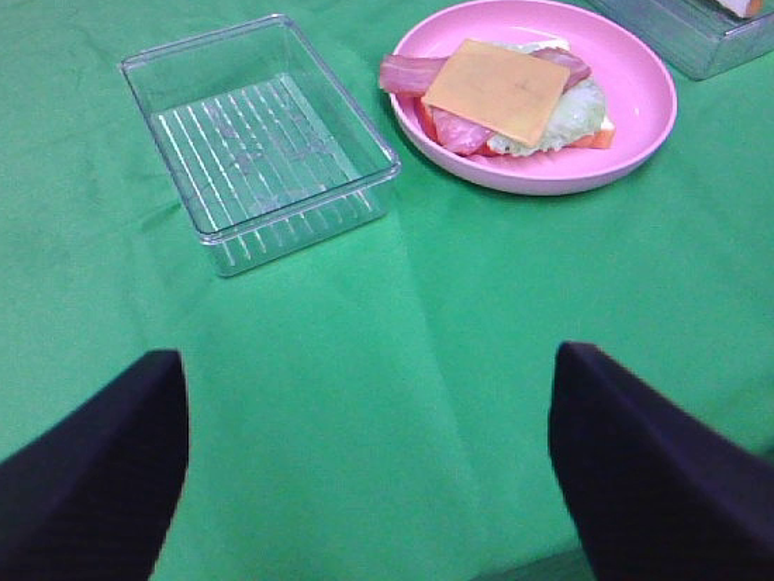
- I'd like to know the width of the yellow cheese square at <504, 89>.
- 8.3cm.
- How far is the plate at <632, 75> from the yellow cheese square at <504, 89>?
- 12.2cm.
